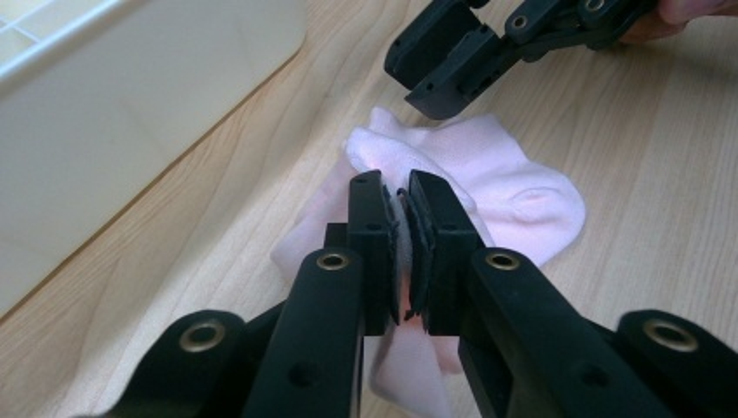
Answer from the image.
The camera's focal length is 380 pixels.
Question: Of the spot at column 528, row 202 and the spot at column 256, row 79, which is a longer way from the camera?
Answer: spot at column 256, row 79

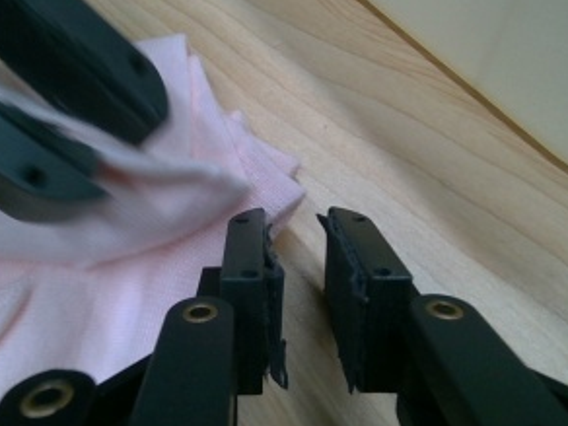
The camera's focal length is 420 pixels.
Question: Of the spot at column 333, row 119 and the spot at column 51, row 125, which is a longer way from the camera?
Answer: spot at column 333, row 119

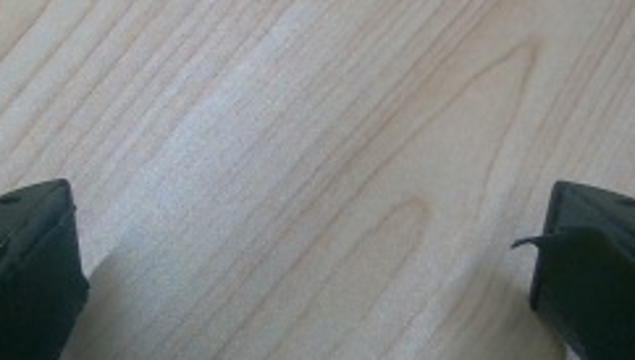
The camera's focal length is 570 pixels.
Question: Of the spot at column 436, row 6 and the spot at column 287, row 253, which is a longer way from the camera?
Answer: spot at column 436, row 6

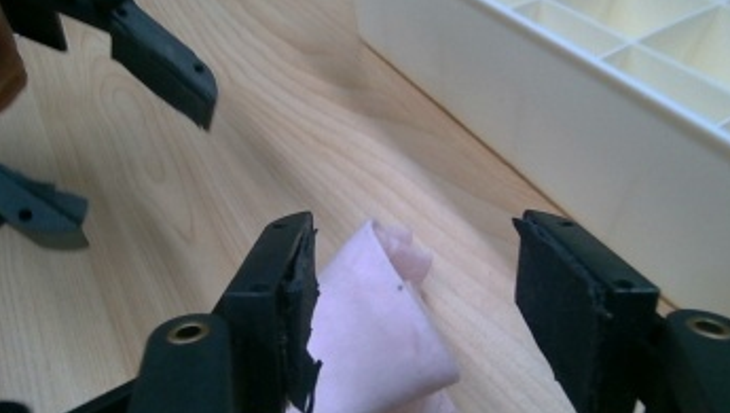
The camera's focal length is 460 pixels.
Question: Of the spot at column 60, row 170 and the spot at column 400, row 356, which is a longer way from the camera?
Answer: spot at column 60, row 170

